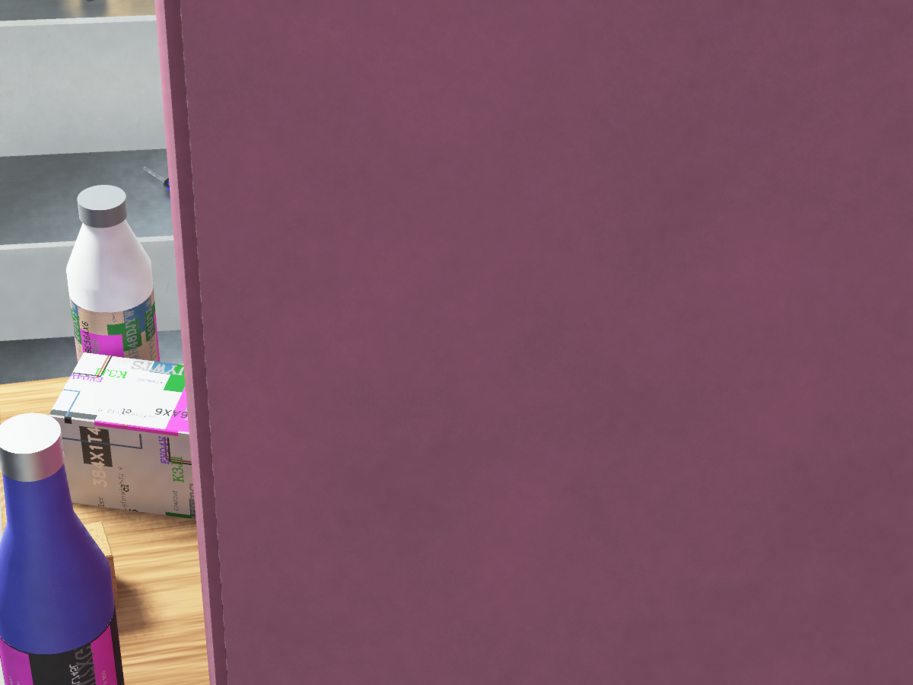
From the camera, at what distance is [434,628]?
0.518 m

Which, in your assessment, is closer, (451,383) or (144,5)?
(451,383)

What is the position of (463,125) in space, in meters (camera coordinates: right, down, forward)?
(0.002, -0.051, 0.420)

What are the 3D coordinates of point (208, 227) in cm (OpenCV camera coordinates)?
(-5.9, -2.7, 42.4)

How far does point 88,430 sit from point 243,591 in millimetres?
620

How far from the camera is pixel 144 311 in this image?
3.746 feet

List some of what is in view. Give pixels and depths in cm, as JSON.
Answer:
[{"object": "bottle", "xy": [110, 281], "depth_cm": 111.5}]

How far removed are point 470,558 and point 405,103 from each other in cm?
14.9

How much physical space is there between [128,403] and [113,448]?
2.9 cm

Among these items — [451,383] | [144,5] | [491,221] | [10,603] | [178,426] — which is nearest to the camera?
[491,221]

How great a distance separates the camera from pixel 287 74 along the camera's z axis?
15.89 inches

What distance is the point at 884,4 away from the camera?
420mm

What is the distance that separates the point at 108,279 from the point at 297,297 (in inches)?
27.48

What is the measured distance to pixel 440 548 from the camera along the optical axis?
1.640 feet

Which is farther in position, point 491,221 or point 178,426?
point 178,426

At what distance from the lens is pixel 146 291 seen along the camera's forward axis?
44.74 inches

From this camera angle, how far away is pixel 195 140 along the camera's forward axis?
1.344ft

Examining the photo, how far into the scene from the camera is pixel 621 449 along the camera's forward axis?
1.607 ft
